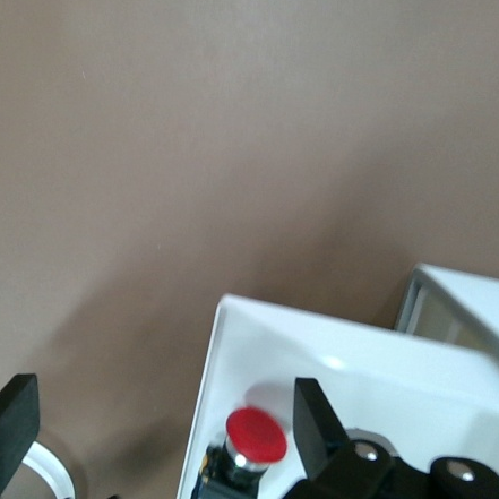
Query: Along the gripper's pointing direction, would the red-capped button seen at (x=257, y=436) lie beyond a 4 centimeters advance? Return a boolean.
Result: True
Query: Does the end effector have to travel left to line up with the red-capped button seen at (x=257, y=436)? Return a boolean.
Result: False
